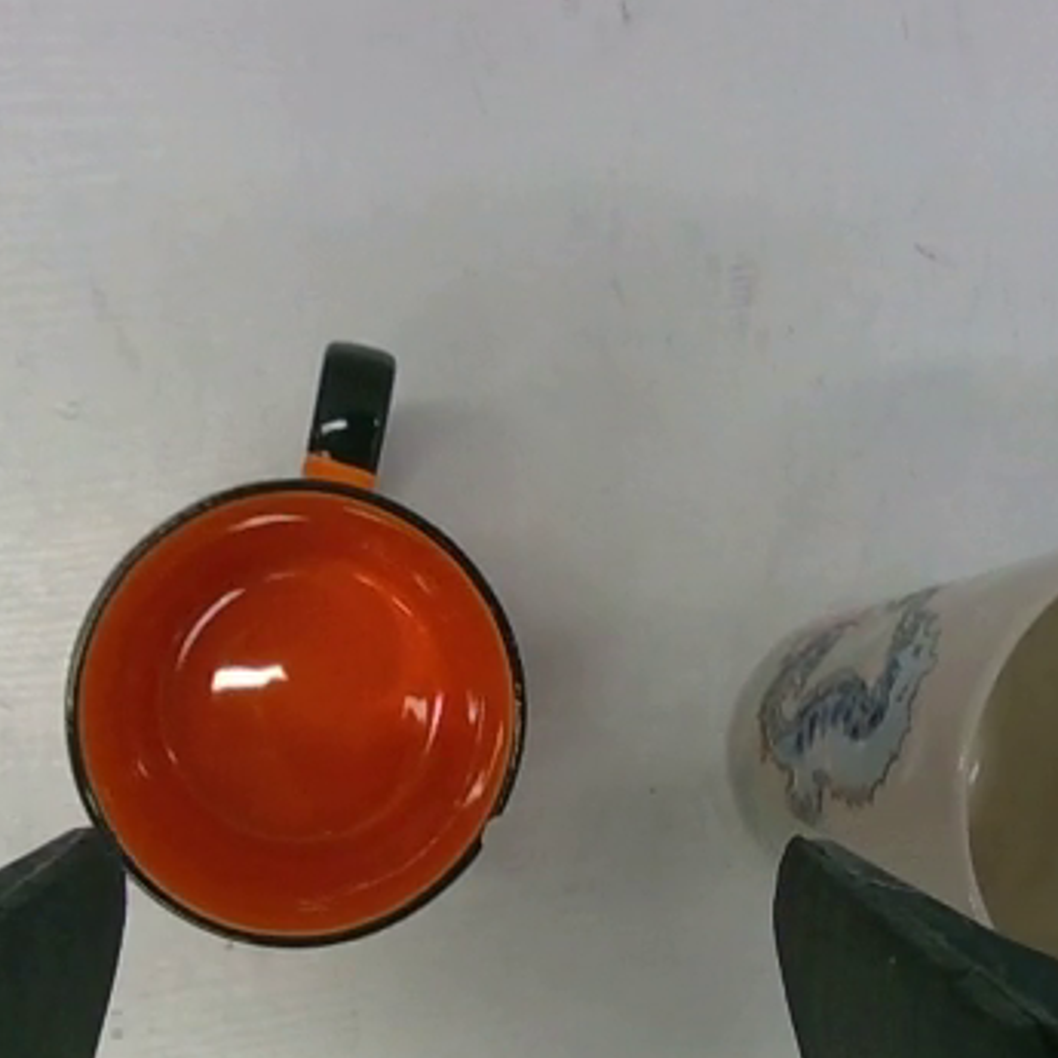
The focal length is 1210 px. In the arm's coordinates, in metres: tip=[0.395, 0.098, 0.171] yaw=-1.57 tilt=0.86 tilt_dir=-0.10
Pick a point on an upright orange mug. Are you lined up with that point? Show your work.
Upright orange mug: pixel (302, 709)
Going straight down, the gripper lands at: (380, 769)
Gap right in the picture ≈ -0.019 m
Gap up in the picture ≈ 0.015 m
Picture right, in the arm's axes = (cos(yaw), sin(yaw)) = (cos(-1.57), sin(-1.57)) = (0.001, -1.000)
Picture up, in the arm's axes = (-sin(yaw), cos(yaw)) = (1.000, 0.001)
Move = gap right × picture right + gap up × picture up = -0.019 × (0.001, -1.000) + 0.015 × (1.000, 0.001) = (0.015, 0.019) m
New position = tip + move = (0.395, 0.098) + (0.015, 0.019) = (0.410, 0.117) m
Length of the move = √(0.015² + 0.019²) = 0.024 m
Lined up (within 0.02 m)? 0.024 ≥ 0.02, so no
